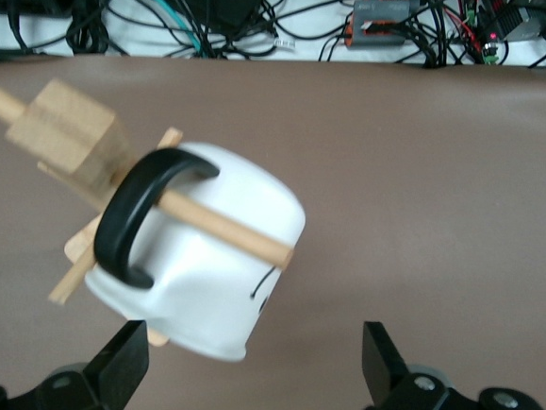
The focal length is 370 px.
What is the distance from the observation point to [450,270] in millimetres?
511

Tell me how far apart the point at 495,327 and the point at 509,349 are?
0.034 meters

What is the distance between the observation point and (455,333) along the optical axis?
0.490m

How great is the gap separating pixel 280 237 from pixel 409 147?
42.3 cm

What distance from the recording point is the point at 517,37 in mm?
634

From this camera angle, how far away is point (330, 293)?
47.3cm

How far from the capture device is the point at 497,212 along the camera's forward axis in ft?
1.794

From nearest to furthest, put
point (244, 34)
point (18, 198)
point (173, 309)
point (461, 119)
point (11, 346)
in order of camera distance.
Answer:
point (173, 309)
point (11, 346)
point (18, 198)
point (244, 34)
point (461, 119)

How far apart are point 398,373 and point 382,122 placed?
0.486 metres

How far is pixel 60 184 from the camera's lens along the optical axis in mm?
446

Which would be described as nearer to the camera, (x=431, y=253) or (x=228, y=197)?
(x=228, y=197)

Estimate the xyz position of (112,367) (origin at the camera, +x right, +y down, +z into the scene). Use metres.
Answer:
(-0.052, 0.053, 0.119)

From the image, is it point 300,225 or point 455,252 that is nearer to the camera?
point 300,225

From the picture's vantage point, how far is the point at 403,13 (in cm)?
55.3

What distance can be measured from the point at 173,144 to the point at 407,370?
0.602 ft

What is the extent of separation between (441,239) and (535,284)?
160mm

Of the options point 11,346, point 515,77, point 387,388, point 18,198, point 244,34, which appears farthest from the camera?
point 515,77

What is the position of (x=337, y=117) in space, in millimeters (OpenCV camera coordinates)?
(95, -129, 537)

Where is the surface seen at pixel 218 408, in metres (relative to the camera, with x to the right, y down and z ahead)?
(-0.063, 0.233, 0.418)

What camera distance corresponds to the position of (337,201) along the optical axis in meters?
0.505

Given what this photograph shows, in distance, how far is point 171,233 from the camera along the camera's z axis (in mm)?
165

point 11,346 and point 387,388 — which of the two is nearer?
point 387,388

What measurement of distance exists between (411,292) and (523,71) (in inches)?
17.67
